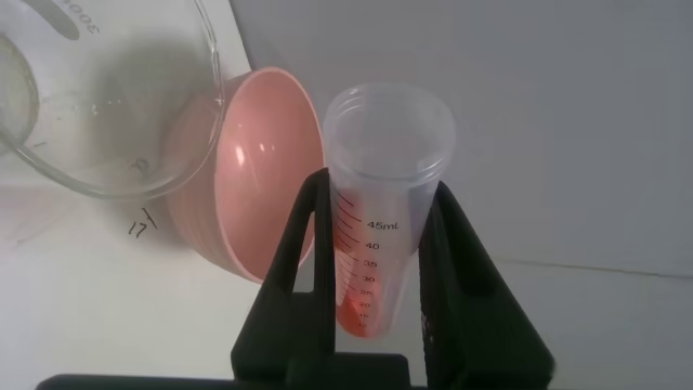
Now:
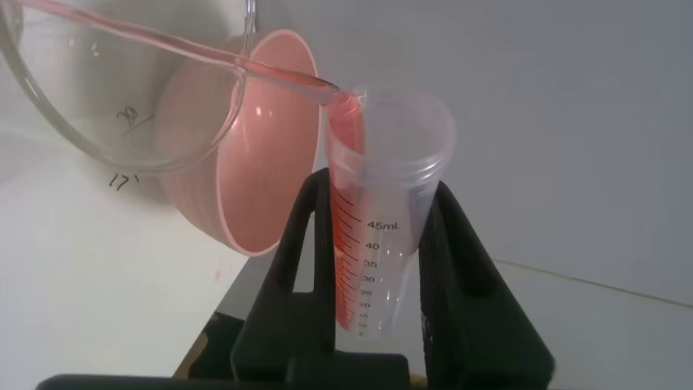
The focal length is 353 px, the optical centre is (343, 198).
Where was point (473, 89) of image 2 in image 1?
[465, 92]
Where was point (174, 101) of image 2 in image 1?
[175, 146]
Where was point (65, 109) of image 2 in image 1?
[80, 168]
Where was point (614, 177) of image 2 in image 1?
[632, 155]
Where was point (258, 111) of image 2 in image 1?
[261, 147]
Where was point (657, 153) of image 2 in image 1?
[672, 122]
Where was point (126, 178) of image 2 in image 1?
[144, 225]
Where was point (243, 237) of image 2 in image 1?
[255, 268]
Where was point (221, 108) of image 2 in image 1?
[214, 145]
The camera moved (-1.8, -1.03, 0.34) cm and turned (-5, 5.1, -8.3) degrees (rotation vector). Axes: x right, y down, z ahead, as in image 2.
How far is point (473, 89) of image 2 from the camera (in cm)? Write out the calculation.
In image 1: (465, 92)
Lens distortion: small
With the camera's turn undone = (465, 92) rotated by (5, -5.1, 8.3) degrees = (450, 78)
Parallax in x = 450 - 473 = -23 px
Pixels from centre = 450 - 343 = 107 px
Depth = (focal length × move right - pixels from centre × move ahead) / parallax = (353 × (-1.8) - 107 × 0.34) / (-23) = (-635.4 - 36.38) / (-23) = -671.78 / (-23) = 29.2 cm
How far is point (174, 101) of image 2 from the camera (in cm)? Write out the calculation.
In image 1: (175, 146)
Lens distortion: small
With the camera's turn undone = (175, 146) rotated by (5, -5.1, 8.3) degrees = (143, 83)
Parallax in x = 143 - 174 = -31 px
Pixels from centre = 143 - 343 = -200 px
Depth = (focal length × move right - pixels from centre × move ahead) / parallax = (353 × (-1.8) - (-200) × 0.34) / (-31) = (-635.4 - (-68)) / (-31) = -567.4 / (-31) = 18.3 cm
